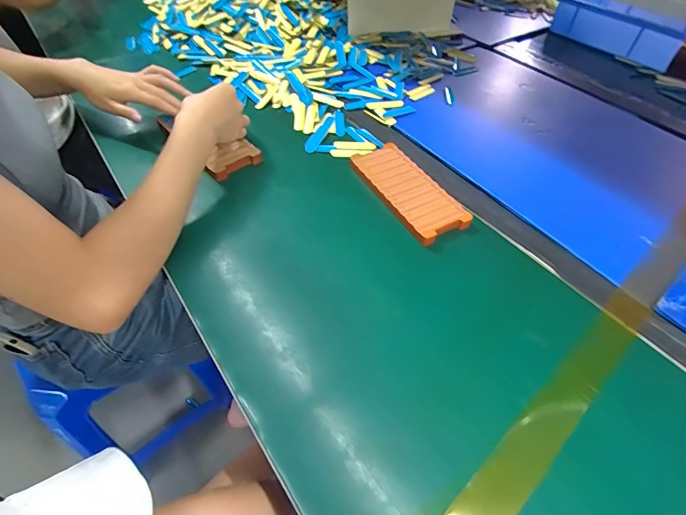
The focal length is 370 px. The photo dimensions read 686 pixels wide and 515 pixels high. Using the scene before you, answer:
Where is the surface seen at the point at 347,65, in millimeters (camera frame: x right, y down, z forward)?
(8, -379, 729)

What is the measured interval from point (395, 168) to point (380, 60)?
386mm

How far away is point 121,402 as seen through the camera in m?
0.97

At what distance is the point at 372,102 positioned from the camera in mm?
646

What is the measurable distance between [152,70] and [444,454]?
2.123ft

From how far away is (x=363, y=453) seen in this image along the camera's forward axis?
0.30m

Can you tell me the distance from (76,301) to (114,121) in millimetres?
393

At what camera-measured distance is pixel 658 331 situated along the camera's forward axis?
14.47 inches

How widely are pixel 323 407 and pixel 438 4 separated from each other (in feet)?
2.90

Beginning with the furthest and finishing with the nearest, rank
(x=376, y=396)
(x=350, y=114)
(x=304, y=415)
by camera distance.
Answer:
1. (x=350, y=114)
2. (x=376, y=396)
3. (x=304, y=415)

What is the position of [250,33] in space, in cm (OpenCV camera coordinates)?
(-20.7, -50.0, 82.3)

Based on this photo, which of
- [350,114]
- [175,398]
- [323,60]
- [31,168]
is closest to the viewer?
[31,168]

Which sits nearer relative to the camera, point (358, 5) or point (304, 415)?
point (304, 415)

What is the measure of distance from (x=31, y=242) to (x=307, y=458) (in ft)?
0.96

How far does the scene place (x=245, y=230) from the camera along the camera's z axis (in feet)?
1.53

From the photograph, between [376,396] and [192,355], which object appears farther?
[192,355]

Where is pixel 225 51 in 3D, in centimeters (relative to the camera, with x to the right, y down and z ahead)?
(-25.9, -45.3, 81.4)

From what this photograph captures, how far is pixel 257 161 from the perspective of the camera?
1.743 feet

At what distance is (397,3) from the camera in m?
0.80

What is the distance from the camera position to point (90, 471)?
0.26 m

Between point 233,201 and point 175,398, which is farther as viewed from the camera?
point 175,398

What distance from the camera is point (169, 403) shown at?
3.460 ft

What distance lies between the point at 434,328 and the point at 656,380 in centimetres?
19.2
